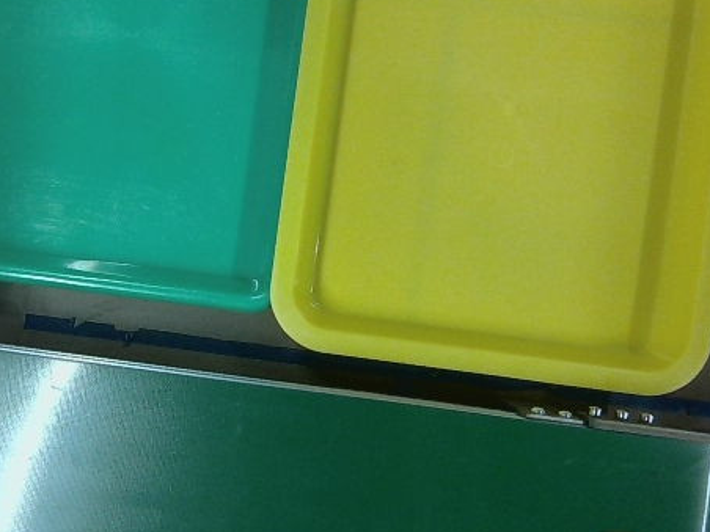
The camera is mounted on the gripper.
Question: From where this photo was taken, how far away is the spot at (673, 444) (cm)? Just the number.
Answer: 39.3

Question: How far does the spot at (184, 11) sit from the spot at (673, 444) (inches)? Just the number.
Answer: 15.2

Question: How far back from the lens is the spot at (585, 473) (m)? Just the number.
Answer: 0.392

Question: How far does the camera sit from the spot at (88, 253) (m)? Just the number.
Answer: 0.462

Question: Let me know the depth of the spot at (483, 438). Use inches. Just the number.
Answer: 15.5

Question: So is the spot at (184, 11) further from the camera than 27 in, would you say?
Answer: no

